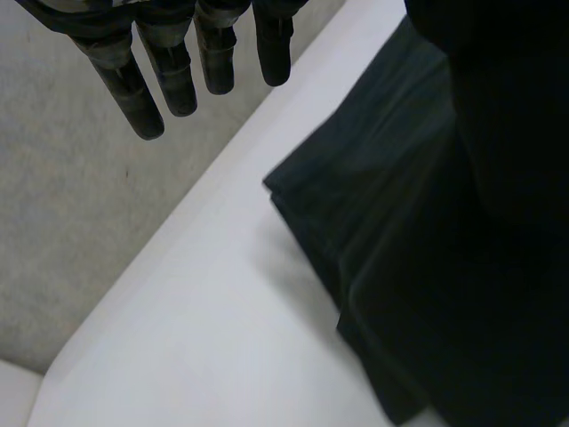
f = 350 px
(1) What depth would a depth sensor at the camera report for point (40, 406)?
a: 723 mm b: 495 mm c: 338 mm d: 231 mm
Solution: b: 495 mm
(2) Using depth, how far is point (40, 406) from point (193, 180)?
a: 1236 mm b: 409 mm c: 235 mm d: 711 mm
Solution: b: 409 mm
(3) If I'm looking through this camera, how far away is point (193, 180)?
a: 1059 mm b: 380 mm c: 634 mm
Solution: c: 634 mm
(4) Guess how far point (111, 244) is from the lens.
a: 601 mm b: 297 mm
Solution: a: 601 mm
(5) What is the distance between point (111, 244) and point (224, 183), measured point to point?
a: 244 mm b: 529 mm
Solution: a: 244 mm
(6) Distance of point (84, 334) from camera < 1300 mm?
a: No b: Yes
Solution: b: Yes
